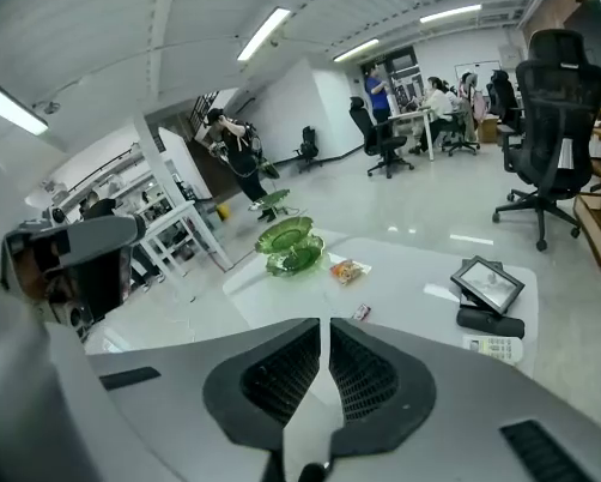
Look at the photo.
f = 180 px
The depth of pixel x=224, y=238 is 2.668 m.
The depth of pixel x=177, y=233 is 3.063 m.
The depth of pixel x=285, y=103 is 4.242 m.
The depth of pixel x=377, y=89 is 2.009 m.
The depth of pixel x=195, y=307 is 1.495 m.
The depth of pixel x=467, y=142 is 1.784 m.
